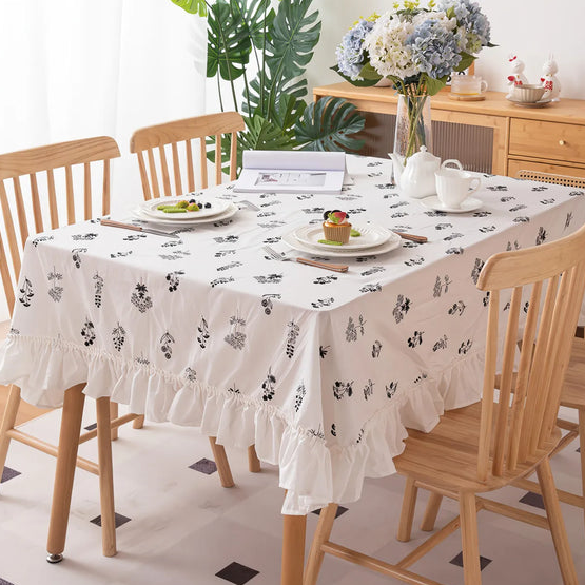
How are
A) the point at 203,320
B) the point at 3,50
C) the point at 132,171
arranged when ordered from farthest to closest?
the point at 132,171
the point at 3,50
the point at 203,320

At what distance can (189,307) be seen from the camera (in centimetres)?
201

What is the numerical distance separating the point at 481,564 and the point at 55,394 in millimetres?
1100

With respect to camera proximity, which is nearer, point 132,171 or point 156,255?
point 156,255

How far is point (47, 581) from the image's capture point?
94.6 inches

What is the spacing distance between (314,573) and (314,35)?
278 cm

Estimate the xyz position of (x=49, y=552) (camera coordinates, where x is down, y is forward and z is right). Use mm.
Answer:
(637, 2482, -595)

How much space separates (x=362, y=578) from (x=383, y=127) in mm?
2228

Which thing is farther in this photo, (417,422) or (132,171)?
(132,171)

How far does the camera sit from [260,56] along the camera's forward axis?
15.8 feet

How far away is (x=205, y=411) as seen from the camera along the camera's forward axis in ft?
6.65

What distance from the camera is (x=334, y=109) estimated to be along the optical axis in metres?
4.12

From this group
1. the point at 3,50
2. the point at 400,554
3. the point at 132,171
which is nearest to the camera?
the point at 400,554

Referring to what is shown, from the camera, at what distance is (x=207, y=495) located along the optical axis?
2.79m

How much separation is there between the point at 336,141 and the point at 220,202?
1.76 meters

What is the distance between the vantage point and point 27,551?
8.28 feet

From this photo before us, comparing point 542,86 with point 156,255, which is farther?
point 542,86

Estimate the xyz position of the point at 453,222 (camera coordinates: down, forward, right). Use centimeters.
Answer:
(-16, 236, 37)

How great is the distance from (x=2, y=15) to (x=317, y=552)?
235 centimetres

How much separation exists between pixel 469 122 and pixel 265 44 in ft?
3.73

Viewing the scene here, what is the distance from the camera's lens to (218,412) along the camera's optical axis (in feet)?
6.60

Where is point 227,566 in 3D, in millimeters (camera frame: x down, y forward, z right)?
(665, 2456, -158)

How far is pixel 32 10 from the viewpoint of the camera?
12.1 ft
